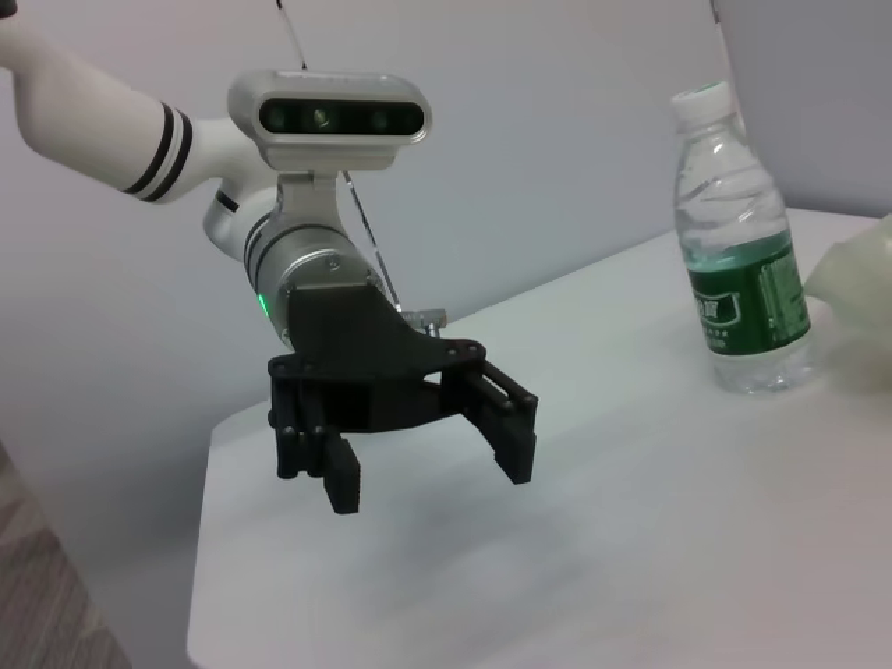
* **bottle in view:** true
